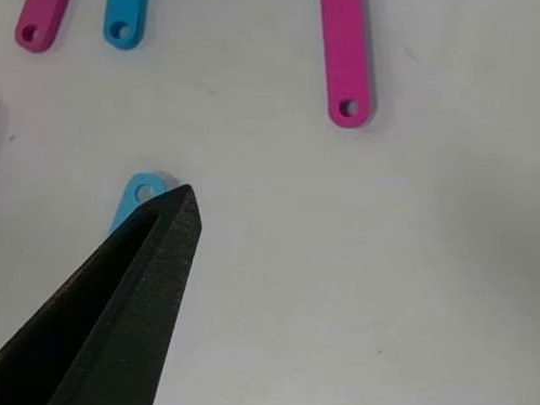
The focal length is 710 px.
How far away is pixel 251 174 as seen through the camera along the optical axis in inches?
14.03

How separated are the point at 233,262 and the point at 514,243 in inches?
5.31

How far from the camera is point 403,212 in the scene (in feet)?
1.09

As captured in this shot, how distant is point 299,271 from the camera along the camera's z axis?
0.34m

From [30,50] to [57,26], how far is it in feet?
0.06

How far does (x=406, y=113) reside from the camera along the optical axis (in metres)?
0.34

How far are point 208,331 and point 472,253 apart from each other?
13.1cm

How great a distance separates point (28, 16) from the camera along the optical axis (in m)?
0.40

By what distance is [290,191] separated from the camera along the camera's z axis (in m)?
0.35

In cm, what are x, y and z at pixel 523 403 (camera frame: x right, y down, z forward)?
(11.3, 9.0, 29.8)

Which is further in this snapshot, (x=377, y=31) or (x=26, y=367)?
(x=377, y=31)

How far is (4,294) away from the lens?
1.242 ft

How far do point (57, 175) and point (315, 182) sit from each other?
0.434 feet

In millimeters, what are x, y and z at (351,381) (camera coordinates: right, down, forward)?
(38, 83, 322)

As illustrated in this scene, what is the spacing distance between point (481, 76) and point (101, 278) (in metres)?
0.27

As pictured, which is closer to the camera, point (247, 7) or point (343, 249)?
point (343, 249)

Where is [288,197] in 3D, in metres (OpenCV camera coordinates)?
(0.010, -0.002, 0.349)

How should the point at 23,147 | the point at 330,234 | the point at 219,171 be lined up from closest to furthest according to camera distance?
the point at 330,234 → the point at 219,171 → the point at 23,147

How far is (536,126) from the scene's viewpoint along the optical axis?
1.060 ft

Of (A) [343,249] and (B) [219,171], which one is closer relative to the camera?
(A) [343,249]

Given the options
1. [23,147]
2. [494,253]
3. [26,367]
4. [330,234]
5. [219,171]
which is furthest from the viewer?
[23,147]

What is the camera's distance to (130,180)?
361mm

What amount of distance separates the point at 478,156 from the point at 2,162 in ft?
0.79
